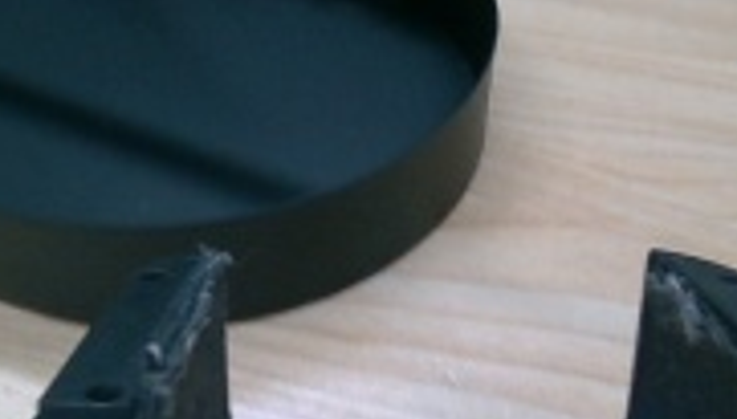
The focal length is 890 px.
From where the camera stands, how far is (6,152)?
0.222 meters

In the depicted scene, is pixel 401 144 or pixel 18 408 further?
pixel 401 144

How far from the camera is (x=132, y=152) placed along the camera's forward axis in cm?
22.2

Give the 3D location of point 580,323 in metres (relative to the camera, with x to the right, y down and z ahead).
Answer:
(0.044, 0.024, 0.185)

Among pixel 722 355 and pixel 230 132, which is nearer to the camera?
pixel 722 355

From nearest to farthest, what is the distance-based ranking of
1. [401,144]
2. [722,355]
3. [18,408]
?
[722,355]
[18,408]
[401,144]

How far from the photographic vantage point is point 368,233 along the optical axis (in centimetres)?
18.4

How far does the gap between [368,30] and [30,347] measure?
13.6 cm

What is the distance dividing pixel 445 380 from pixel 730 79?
0.136m

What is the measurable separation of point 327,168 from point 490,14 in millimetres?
56

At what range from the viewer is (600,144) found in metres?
0.230

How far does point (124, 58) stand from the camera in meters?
0.253

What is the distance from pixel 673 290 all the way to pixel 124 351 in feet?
0.187

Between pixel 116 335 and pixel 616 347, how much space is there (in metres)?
0.123

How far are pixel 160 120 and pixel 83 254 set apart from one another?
71mm

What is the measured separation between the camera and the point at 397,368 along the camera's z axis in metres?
0.176

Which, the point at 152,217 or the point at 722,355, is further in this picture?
the point at 152,217

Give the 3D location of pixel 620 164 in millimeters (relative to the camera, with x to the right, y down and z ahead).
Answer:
(63, -11, 224)

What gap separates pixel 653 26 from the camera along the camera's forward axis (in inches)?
10.74

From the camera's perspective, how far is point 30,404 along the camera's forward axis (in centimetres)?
16.9

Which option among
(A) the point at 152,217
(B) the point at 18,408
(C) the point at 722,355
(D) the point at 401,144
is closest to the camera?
(C) the point at 722,355

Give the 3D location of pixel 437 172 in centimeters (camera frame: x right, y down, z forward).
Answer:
(1.5, -0.7, 19.1)

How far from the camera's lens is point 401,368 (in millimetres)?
176
